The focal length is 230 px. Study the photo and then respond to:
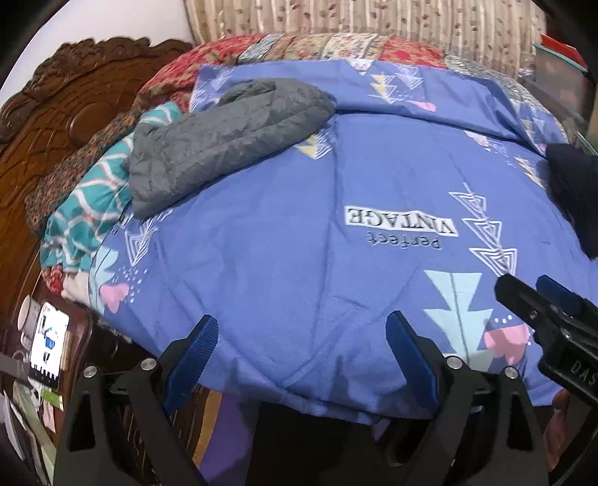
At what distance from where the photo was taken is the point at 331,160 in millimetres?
395

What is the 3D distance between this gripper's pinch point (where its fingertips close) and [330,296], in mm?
107

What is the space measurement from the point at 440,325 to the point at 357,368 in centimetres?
10.1

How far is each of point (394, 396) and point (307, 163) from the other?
15.27 inches

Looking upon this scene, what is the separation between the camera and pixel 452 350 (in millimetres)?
187

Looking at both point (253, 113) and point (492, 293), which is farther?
point (253, 113)

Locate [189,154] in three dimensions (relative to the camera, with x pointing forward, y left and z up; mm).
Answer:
(361, 203, 185)

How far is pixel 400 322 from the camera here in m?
0.099

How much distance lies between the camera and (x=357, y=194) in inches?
12.82

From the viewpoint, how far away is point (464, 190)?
32.4 cm

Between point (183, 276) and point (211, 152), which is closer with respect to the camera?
point (183, 276)

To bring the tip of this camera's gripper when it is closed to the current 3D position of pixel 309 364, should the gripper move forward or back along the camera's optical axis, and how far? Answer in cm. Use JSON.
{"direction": "forward", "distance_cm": 7.5}

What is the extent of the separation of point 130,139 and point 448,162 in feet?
2.436

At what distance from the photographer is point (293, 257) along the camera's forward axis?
0.276m

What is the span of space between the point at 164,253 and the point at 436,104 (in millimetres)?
736

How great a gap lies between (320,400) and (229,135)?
440mm

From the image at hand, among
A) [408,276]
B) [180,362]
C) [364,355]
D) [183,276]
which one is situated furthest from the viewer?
[183,276]

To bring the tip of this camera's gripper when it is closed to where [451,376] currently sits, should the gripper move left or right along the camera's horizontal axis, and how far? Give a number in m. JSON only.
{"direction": "right", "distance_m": 0.053}

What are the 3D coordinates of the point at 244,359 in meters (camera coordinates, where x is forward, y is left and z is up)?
(0.215, 0.056, -0.107)

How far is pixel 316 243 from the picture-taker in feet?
0.925

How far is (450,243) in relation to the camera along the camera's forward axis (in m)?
0.267

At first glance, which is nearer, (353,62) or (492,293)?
(492,293)

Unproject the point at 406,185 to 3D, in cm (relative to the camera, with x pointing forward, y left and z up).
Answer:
(33.6, -17.4, 11.4)

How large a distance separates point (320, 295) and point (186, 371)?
0.574 feet

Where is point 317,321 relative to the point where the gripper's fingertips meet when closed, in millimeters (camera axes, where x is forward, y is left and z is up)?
(91, -18, -31)

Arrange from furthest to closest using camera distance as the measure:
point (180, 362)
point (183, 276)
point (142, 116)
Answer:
point (142, 116), point (183, 276), point (180, 362)

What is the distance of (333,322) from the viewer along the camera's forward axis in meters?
0.218
